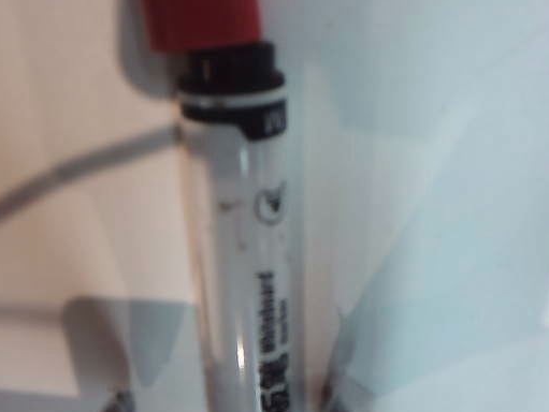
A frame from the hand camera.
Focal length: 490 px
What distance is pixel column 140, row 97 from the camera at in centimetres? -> 8.1
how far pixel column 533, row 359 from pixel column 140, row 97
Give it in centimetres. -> 8.6
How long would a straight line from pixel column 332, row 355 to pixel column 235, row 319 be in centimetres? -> 2.7
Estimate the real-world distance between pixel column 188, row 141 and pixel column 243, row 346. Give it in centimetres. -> 3.7
